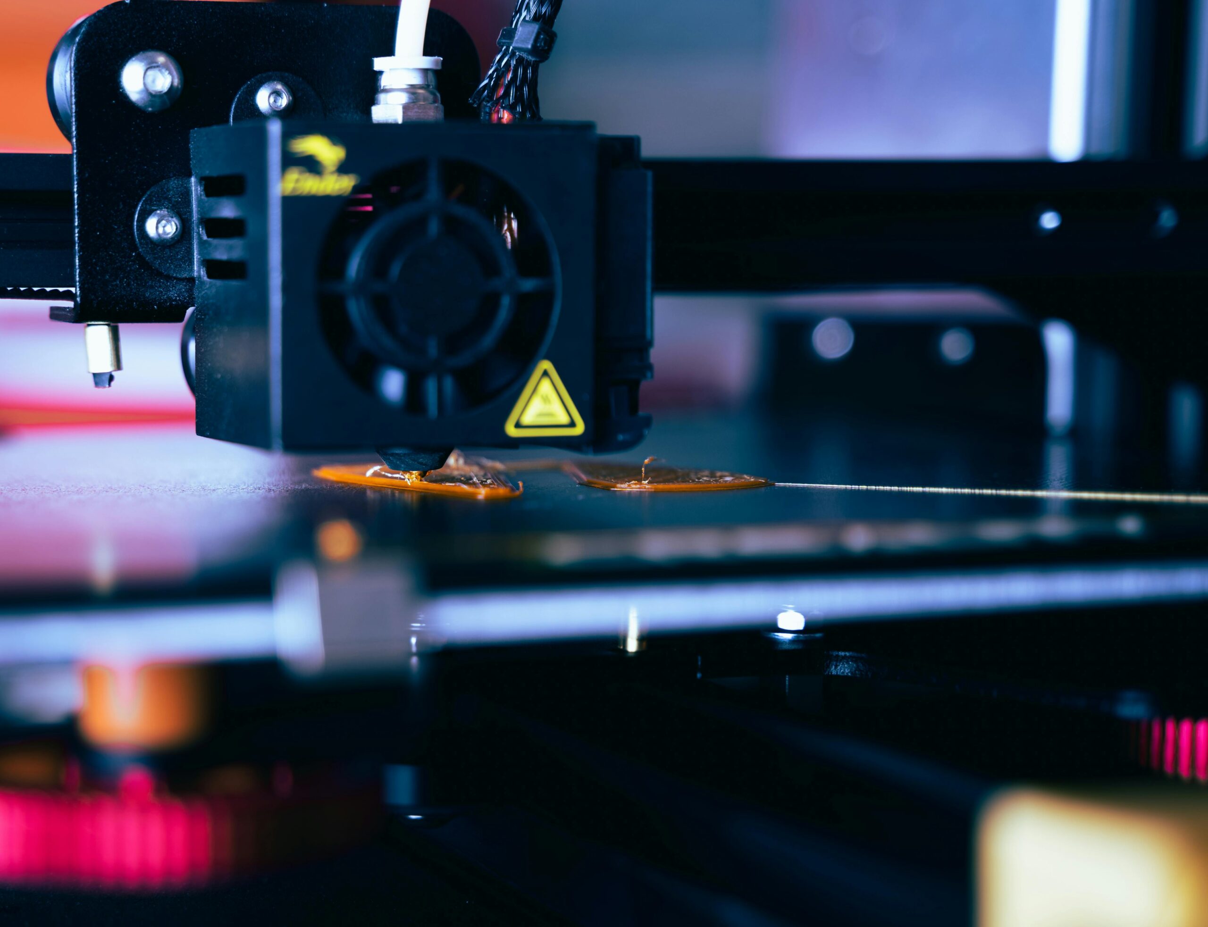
- Tell me the width of the metal coupler fitting seen at x=407, y=89 in the real world.
- 1.1 cm
- Estimate the camera's range to the metal coupler fitting seen at x=407, y=89.
A. 16.1 cm
B. 27.9 cm
- B. 27.9 cm
- How wide is the circular fan grille seen at x=439, y=286 from the gripper's point of view?
A. 2.0 cm
B. 3.6 cm
- B. 3.6 cm
